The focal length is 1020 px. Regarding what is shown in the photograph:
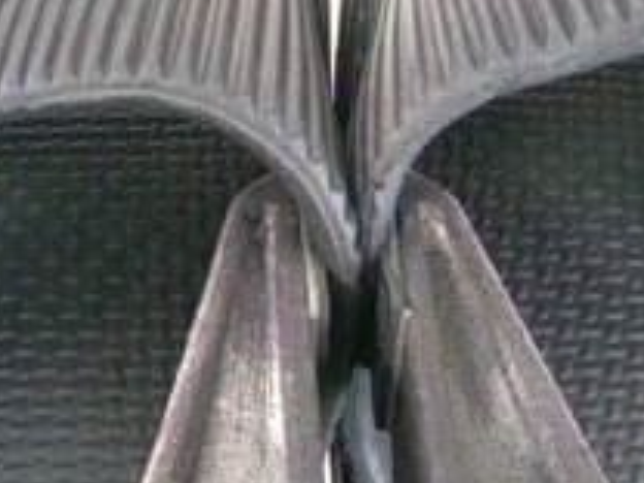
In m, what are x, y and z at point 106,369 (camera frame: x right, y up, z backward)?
(-0.026, -0.016, -0.121)

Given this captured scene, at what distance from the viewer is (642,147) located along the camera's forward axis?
0.439ft

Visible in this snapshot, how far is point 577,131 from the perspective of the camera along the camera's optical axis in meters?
0.133

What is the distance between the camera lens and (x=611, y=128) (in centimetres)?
13.4

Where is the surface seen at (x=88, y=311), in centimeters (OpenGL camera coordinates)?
(-2.9, -0.9, -12.4)

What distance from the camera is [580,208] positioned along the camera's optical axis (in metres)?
0.131

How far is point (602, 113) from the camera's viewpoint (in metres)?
0.134

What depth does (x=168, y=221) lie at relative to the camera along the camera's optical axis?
0.127 meters

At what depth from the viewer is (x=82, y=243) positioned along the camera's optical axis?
0.415 feet

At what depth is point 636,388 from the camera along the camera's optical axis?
0.407 feet

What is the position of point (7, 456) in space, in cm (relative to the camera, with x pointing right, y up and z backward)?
(-3.7, -2.6, -11.7)

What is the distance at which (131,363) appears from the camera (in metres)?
0.121
